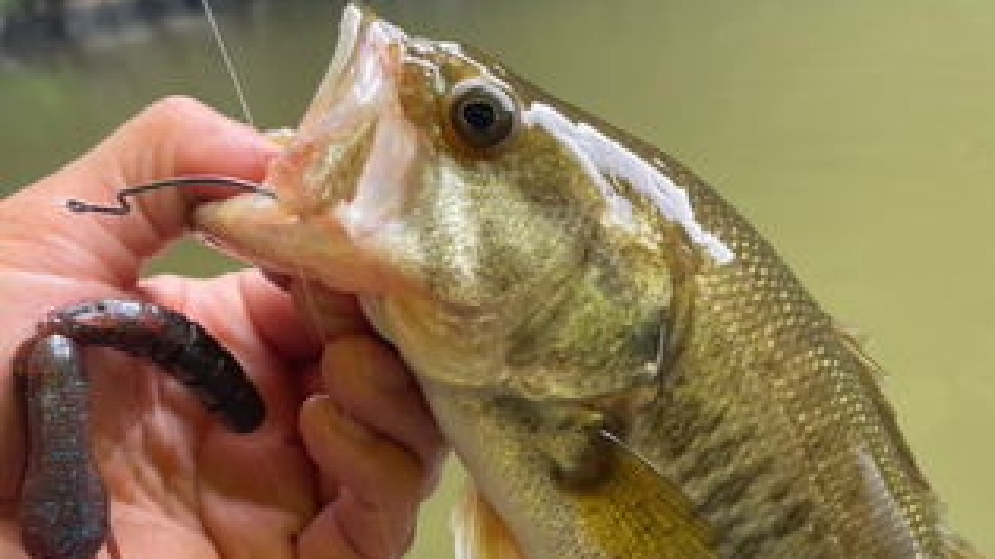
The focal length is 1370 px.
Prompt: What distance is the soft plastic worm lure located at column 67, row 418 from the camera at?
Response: 24.8 centimetres

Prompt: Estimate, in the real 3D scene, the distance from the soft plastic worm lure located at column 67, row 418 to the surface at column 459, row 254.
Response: 7.7 centimetres

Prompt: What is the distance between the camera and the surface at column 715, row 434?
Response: 25.1 centimetres

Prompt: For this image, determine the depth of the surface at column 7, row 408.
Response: 25.4 centimetres

